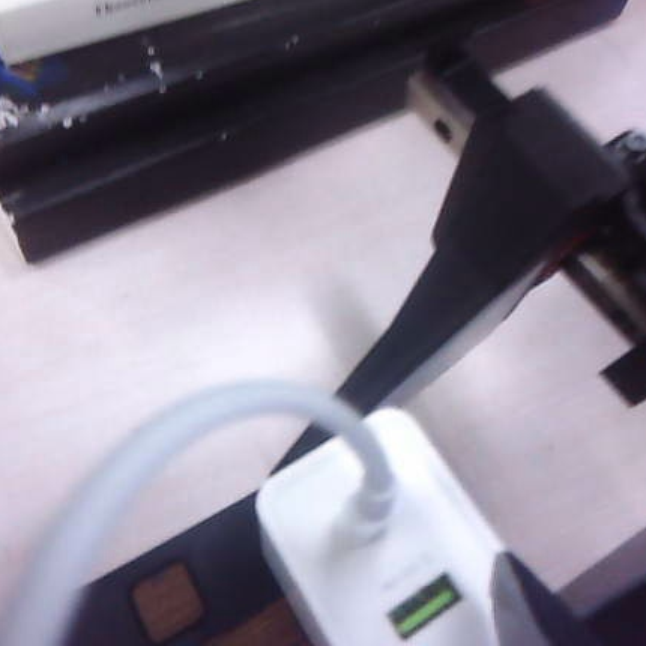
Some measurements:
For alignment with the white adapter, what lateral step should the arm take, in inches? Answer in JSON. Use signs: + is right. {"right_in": 1.1}
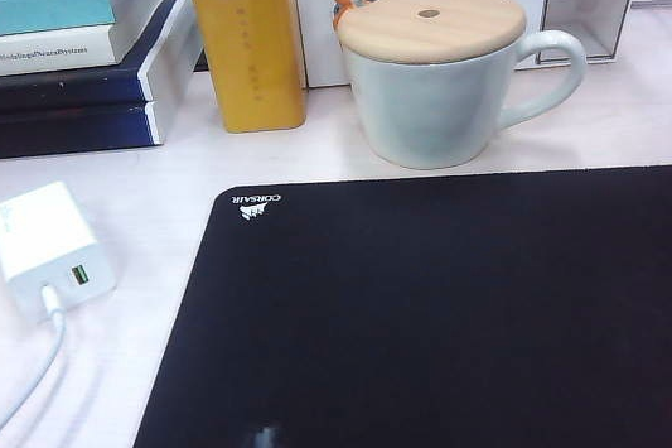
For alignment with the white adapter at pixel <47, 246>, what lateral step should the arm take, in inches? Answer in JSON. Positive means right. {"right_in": -4.9}
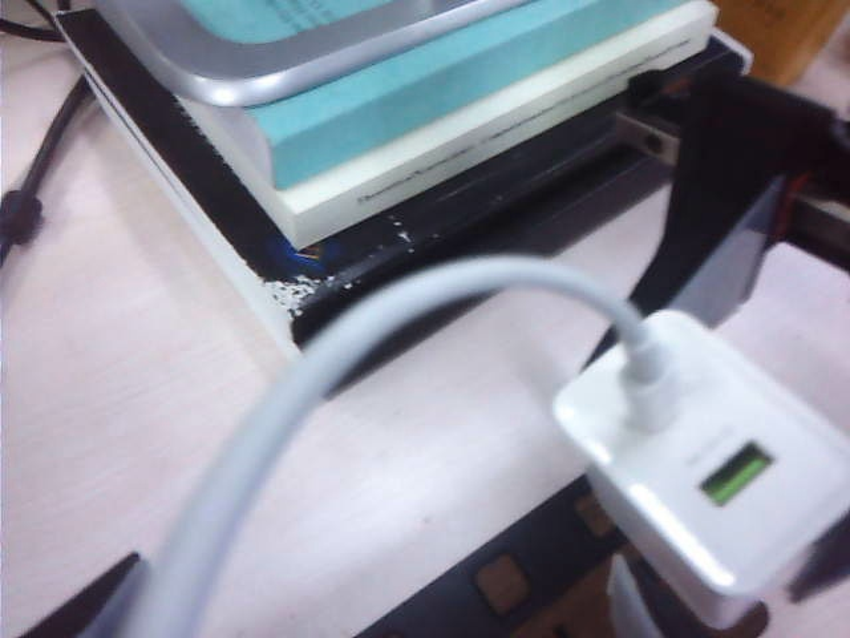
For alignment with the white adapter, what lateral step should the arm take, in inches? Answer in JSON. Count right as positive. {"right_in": 2.1}
